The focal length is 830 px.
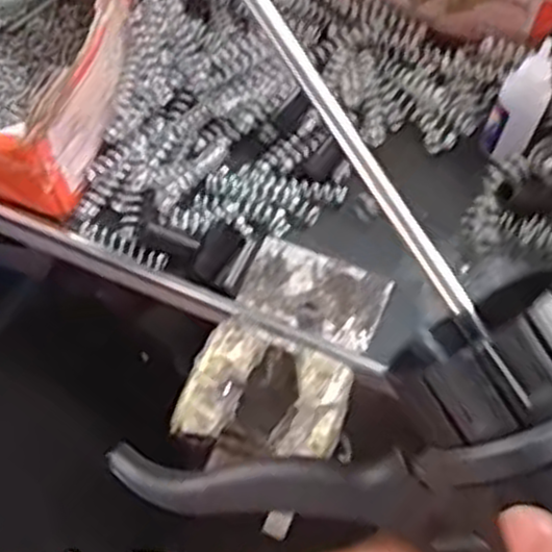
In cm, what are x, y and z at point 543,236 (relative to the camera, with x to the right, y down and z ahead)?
(14.3, -2.0, 46.7)

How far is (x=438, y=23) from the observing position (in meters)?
0.51

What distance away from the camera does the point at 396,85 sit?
510 mm

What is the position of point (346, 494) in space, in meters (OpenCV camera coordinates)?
(0.025, 0.078, 0.294)

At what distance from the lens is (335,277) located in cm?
46.1

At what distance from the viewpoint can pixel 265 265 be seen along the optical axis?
0.46 metres

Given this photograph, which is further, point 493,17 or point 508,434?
point 493,17

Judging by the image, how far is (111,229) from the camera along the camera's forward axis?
470mm

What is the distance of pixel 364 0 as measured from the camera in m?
0.52

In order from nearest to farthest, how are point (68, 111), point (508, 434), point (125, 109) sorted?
point (508, 434), point (68, 111), point (125, 109)

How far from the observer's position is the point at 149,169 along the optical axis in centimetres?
47.0

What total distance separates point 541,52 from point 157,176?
21.0 cm

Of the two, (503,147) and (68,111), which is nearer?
(68,111)

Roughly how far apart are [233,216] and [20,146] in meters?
0.12

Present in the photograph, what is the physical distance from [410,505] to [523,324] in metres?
0.08

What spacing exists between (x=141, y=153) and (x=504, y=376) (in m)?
0.29

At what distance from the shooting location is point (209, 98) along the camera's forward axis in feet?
1.65

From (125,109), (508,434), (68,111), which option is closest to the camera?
(508,434)

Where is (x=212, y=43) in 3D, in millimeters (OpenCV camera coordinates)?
(-39, -140, 509)

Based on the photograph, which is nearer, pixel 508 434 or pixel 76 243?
pixel 508 434

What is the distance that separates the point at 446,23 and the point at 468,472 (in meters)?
0.33

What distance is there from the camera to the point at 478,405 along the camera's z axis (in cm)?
25.3

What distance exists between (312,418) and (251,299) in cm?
8.2
